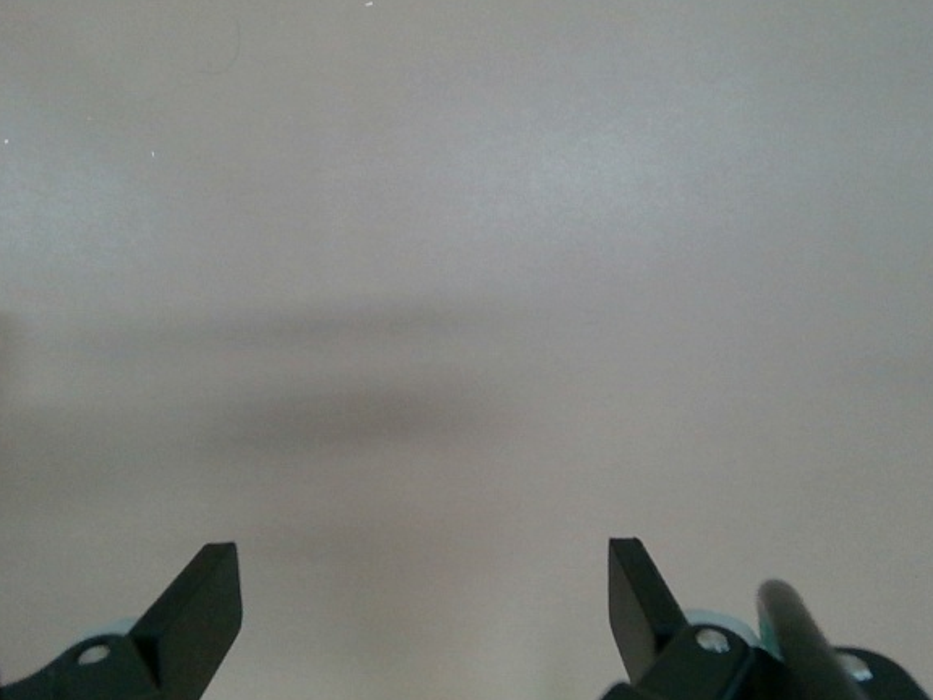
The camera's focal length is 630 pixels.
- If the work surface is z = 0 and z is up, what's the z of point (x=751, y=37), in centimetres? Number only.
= 0.0
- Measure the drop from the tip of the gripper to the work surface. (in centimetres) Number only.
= 43.3
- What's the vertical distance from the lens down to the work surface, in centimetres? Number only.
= 58.8
